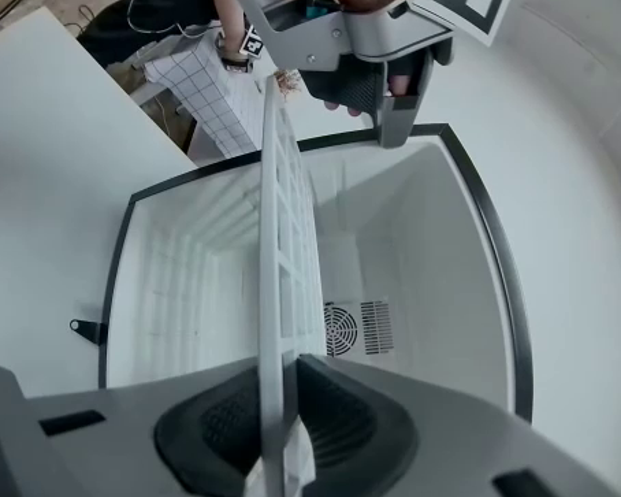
Operator: Depth estimate for the surface at [160, 315], please. Reply in plain English.
Robot: Roughly 0.260 m from the viewpoint.
Operator: does the surface at [183, 330] sit closer to the lens than the surface at [203, 299] does
(Y/N)
Robot: Y
Operator: From where the camera stands, is the surface at [130, 104] or the surface at [194, 192] closer? Reply in plain English.
Robot: The surface at [194, 192] is closest.
